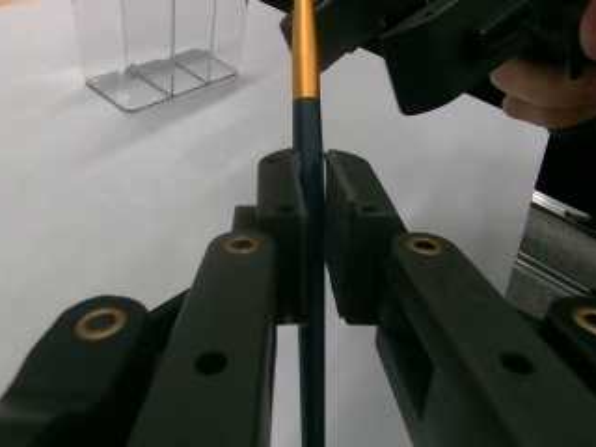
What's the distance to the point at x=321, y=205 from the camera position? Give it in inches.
Its depth is about 4.0 in.
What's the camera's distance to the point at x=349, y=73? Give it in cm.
Close to 44.3 cm.
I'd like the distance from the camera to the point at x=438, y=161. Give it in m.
Depth: 0.359 m.
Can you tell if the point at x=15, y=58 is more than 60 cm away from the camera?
No
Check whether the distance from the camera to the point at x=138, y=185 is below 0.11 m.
No
